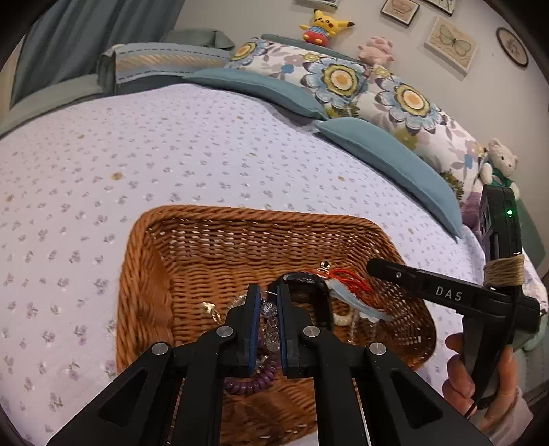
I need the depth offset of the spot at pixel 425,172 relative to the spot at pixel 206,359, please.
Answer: 50.7 centimetres more distance.
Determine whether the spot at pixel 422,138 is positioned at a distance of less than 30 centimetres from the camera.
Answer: No
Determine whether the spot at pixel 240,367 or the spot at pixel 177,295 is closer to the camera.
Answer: The spot at pixel 240,367 is the nearer one.
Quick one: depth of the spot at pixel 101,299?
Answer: Depth: 14.3 centimetres.
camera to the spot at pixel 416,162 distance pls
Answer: About 58.1 centimetres.
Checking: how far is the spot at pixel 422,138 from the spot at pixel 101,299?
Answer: It's about 99.6 centimetres.
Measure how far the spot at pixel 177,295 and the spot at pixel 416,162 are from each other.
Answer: They're about 78.3 centimetres apart.
